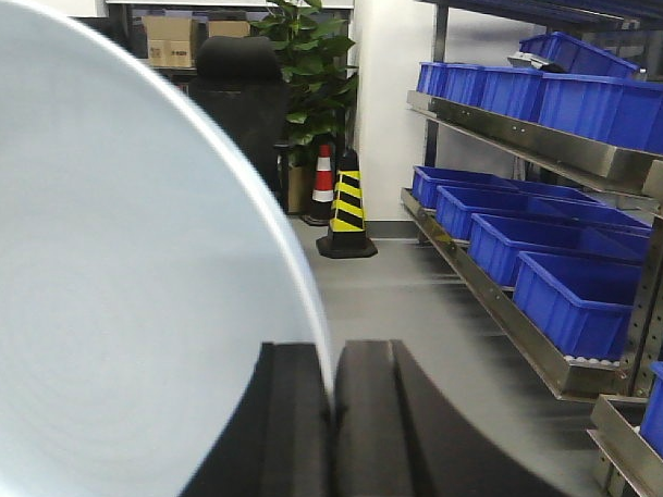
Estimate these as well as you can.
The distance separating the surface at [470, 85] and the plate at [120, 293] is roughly 2.18 meters.
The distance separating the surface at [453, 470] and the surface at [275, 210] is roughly 0.06 meters.
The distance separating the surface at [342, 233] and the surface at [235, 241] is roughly 3.05 meters.
